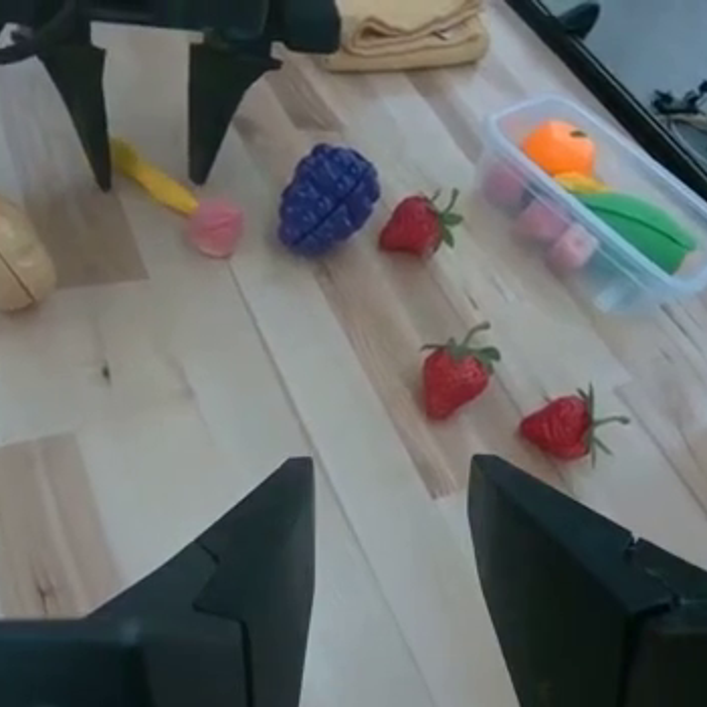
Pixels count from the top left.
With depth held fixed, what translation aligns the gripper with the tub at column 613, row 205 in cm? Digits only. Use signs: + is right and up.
17.5, 0.5
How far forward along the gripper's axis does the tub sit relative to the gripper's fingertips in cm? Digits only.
34.8
